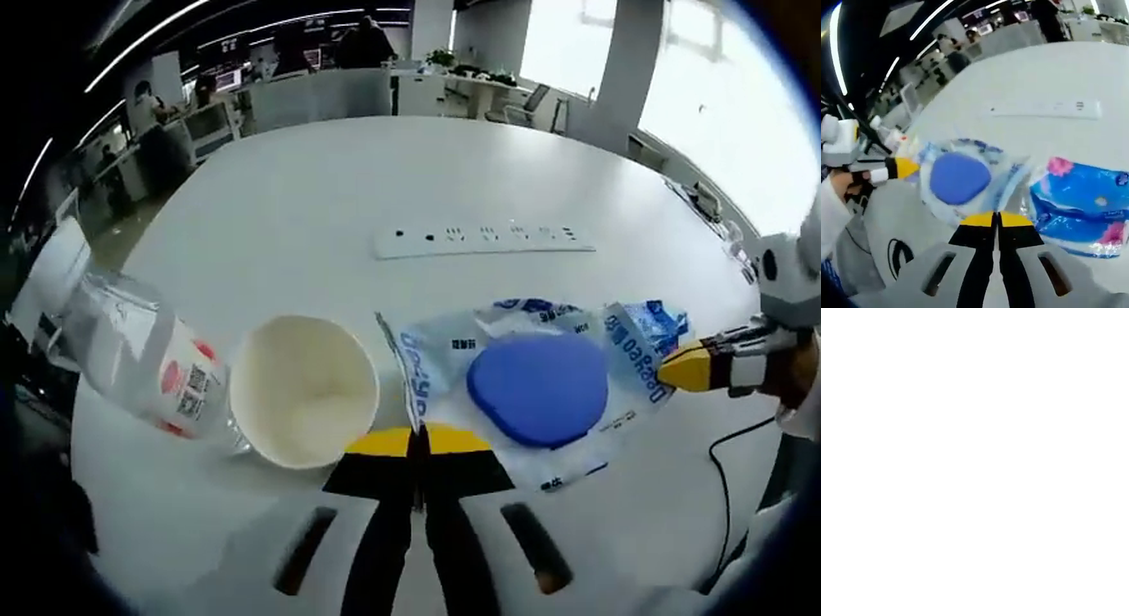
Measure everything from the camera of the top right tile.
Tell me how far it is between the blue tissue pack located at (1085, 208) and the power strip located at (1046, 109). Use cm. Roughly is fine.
Somewhere around 19cm.

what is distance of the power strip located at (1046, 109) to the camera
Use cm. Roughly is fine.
22cm or so.

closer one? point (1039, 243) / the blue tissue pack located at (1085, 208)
I'd say point (1039, 243).

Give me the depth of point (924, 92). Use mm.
It's roughly 4141mm from the lens.

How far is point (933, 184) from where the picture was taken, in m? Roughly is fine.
Its depth is about 0.20m.

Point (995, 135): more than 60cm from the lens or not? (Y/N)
N.

